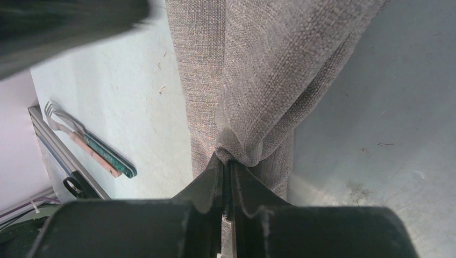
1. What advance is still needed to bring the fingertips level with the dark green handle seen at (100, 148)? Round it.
9 centimeters
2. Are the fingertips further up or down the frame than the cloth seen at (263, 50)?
down
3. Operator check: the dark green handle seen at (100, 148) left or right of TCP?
left
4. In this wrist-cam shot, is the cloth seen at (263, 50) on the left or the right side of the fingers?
right
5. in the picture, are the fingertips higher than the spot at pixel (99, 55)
no
